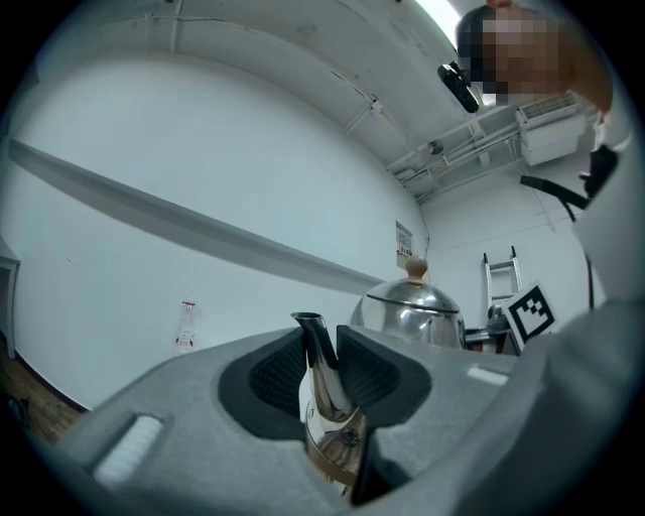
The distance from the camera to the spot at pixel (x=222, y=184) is 664 mm.
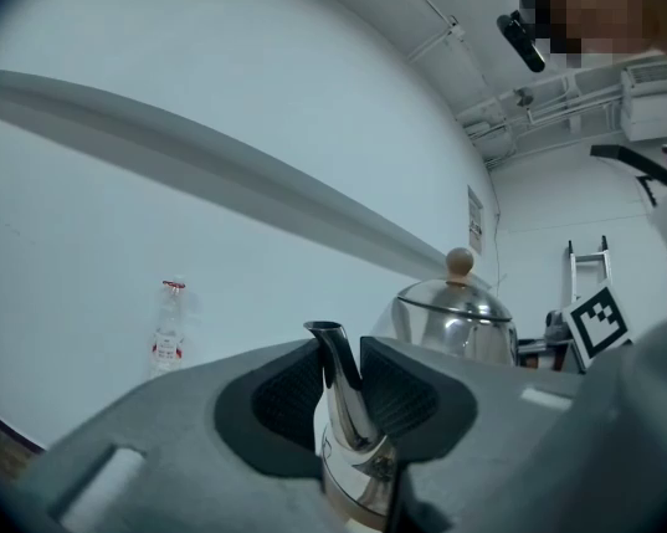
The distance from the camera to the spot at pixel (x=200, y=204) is 504 mm.
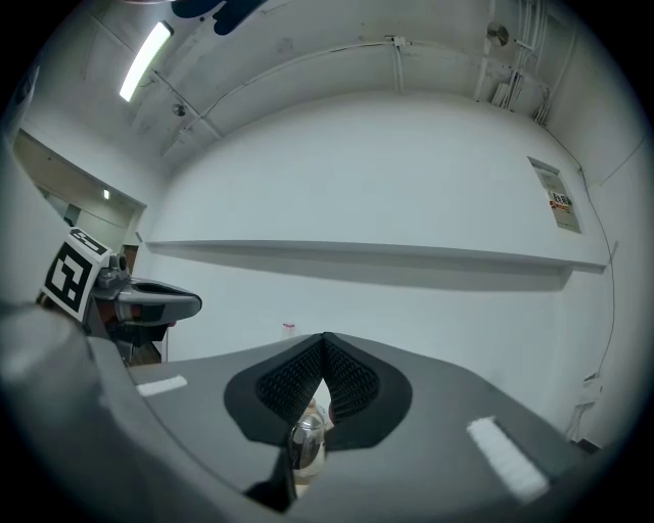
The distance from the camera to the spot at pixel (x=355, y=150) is 799 mm.
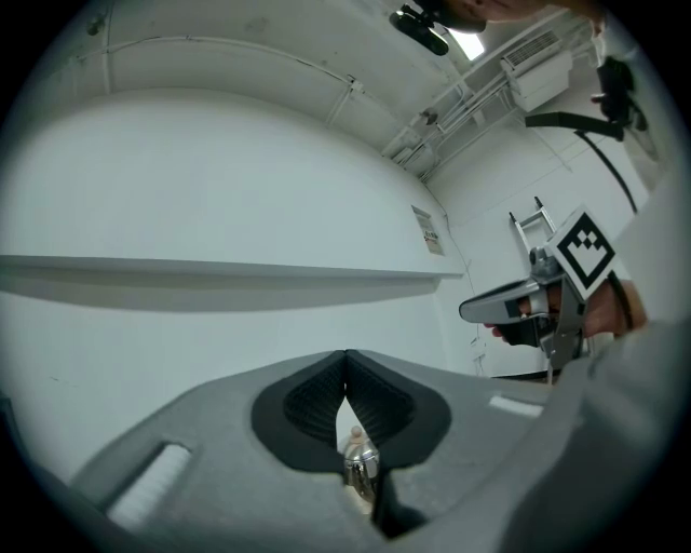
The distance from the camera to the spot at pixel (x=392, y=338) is 1009 mm.
